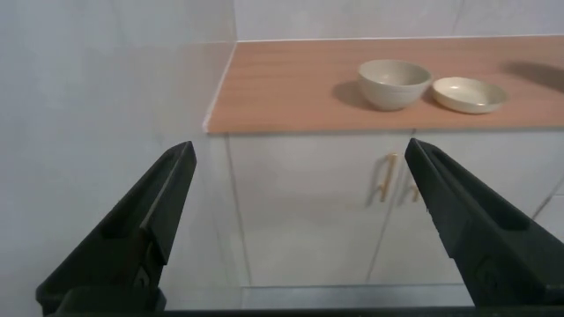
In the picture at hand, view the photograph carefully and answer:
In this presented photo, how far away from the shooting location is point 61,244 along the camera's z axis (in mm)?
181

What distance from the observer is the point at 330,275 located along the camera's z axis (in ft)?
2.946

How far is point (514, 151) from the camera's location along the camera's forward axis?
0.617 meters

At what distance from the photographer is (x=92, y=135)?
21.2cm

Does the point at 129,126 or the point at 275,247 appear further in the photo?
the point at 275,247

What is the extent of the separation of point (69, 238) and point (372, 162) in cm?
54.5

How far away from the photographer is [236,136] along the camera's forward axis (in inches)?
21.63

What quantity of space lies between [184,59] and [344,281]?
2.674 ft

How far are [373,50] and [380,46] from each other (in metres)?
0.050

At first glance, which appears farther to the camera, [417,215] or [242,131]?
[417,215]

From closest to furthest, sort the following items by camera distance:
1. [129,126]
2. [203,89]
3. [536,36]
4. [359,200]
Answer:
[129,126] < [203,89] < [359,200] < [536,36]

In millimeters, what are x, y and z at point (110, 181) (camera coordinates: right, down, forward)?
(-139, 17, 234)

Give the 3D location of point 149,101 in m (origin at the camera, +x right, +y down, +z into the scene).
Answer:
(-0.140, -0.064, 0.305)

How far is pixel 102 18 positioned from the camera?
0.226 metres

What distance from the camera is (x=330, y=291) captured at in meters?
1.014

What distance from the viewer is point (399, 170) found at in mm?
637

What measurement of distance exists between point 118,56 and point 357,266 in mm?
835

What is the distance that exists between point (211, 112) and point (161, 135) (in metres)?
0.221

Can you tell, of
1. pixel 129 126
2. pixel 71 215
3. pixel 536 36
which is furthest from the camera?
pixel 536 36

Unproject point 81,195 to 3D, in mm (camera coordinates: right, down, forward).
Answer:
(-139, 23, 199)

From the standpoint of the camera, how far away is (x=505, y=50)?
88.2cm

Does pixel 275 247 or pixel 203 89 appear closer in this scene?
pixel 203 89

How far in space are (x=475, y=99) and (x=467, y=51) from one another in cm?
36.6
